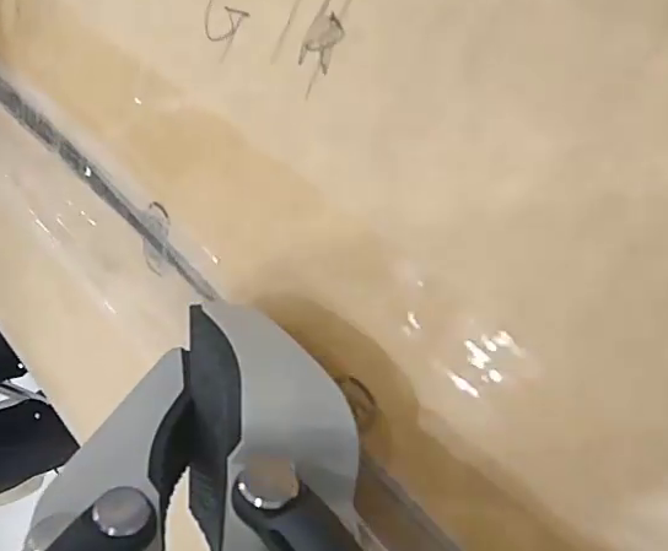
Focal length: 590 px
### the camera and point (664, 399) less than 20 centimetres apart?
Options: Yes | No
Yes

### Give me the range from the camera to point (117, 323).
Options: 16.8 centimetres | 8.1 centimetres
16.8 centimetres

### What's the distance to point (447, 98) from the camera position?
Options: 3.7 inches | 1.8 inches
3.7 inches

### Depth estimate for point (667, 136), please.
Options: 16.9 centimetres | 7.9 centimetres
7.9 centimetres

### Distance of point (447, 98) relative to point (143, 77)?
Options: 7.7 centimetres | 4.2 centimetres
7.7 centimetres

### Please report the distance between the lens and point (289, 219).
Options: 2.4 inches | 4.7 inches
4.7 inches

